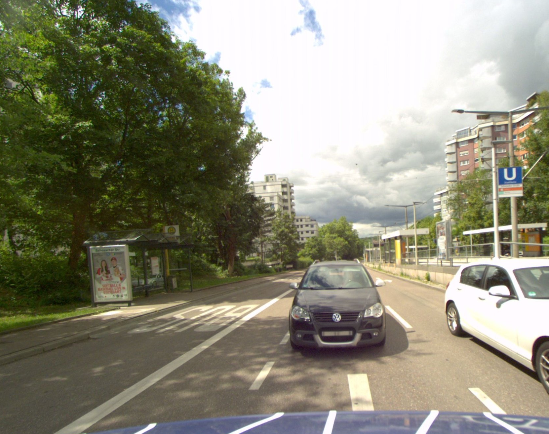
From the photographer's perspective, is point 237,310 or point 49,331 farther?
point 237,310

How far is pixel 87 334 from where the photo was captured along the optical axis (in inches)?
307

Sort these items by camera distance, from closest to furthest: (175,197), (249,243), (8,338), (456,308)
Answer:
1. (456,308)
2. (8,338)
3. (175,197)
4. (249,243)

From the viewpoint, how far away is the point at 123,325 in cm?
852

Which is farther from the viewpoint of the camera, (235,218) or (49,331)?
(235,218)

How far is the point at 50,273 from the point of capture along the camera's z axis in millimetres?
15377

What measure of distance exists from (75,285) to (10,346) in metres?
9.52

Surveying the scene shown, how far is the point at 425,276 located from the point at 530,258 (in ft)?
38.2

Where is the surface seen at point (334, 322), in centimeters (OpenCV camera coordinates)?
(89, 155, 418)

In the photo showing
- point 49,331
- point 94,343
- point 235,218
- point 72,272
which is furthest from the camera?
point 235,218

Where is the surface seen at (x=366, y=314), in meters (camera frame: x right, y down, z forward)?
(1.43, 1.50, 4.32)

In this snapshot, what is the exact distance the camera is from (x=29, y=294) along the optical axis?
45.2ft

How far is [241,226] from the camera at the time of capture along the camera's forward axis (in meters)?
31.2

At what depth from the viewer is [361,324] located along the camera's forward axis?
4.20m

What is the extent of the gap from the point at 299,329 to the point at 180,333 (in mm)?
4292

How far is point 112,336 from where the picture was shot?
25.9 feet

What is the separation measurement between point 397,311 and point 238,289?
405 inches

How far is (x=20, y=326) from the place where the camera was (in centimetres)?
931

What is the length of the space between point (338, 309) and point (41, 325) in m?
8.57

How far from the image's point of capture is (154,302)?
13.7 metres

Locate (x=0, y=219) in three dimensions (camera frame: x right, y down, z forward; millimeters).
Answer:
(-6062, 173, 8309)

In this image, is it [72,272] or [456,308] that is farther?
[72,272]

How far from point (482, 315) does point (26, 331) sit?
10.1 m
